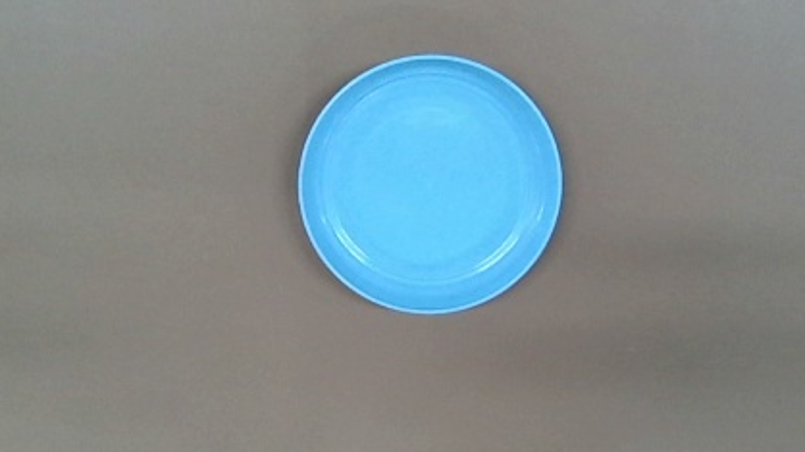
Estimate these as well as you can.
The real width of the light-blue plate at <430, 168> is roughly 19.8 cm.
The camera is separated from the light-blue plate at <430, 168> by 57.9 cm.
